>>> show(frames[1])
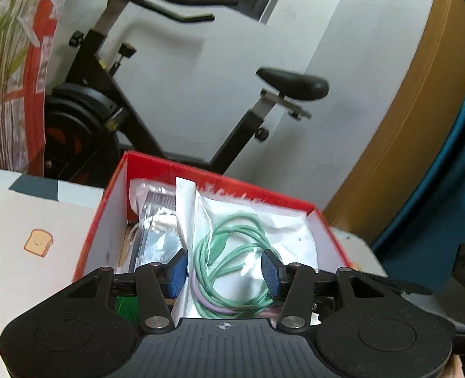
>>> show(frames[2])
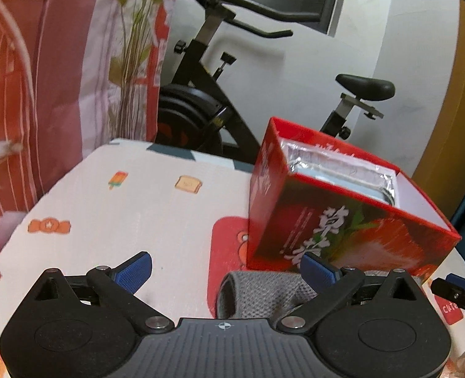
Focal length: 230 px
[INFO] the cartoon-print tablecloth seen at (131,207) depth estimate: 29.0 cm
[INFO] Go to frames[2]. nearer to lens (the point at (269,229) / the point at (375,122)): The point at (269,229)
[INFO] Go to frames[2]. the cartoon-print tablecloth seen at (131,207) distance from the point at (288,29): 103.9 cm
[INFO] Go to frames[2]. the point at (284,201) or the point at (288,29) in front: The point at (284,201)
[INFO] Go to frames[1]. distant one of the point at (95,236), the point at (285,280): The point at (95,236)
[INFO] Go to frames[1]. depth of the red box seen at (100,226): 17.2 cm
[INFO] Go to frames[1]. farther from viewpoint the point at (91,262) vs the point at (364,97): The point at (364,97)
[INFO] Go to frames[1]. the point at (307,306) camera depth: 6.5 cm
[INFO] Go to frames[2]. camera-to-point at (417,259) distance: 22.6 cm
